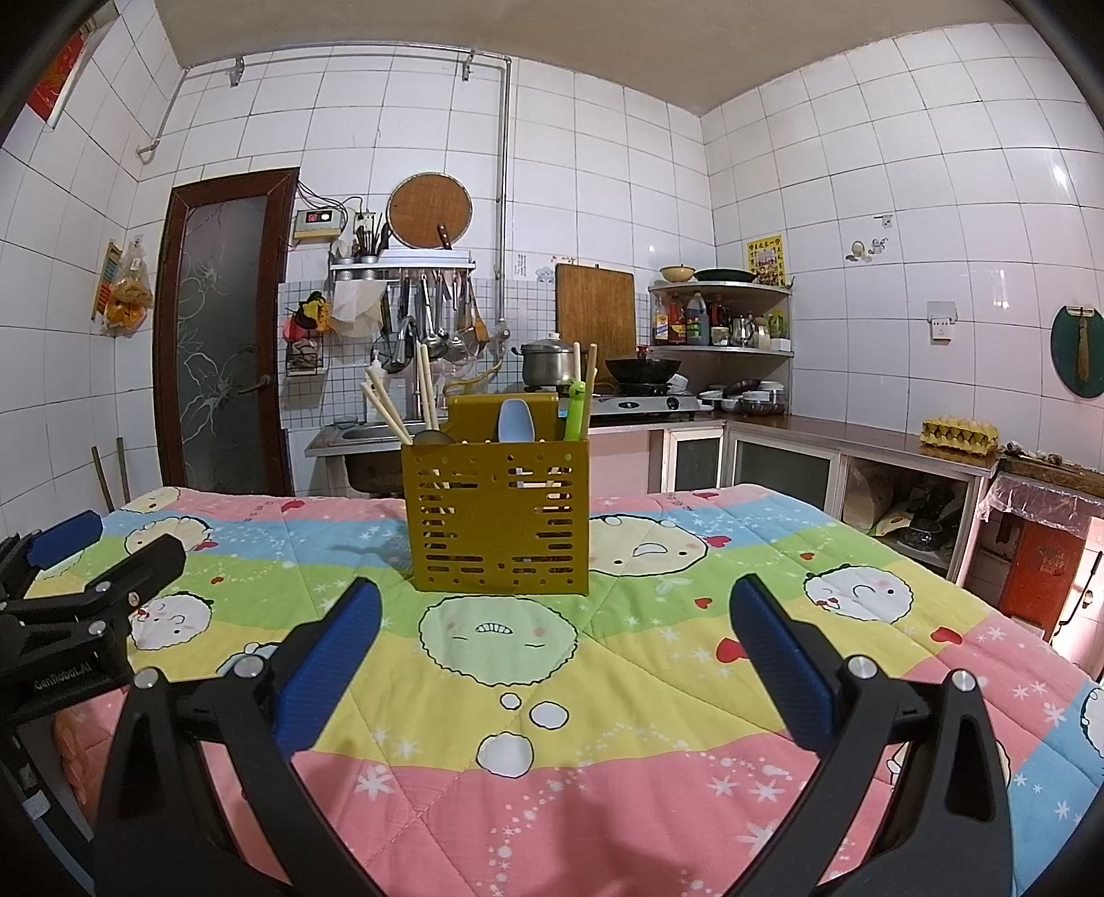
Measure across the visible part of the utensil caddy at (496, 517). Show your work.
Physical size ≈ 15.0 cm
Opposite edges: (407, 518), (587, 517)
Size in pixels = √((587 − 407)² + (518 − 517)²) = 180 px
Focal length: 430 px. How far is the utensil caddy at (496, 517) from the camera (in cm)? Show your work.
Depth = focal length × physical size / size in pixels = 430 × 15.0 / 180 = 35.8 cm
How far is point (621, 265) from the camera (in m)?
1.98
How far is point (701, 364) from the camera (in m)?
2.19
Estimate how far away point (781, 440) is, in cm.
138.0
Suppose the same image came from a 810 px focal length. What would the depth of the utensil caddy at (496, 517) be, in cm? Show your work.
Depth = focal length × physical size / size in pixels = 810 × 15.0 / 180 = 67.5 cm
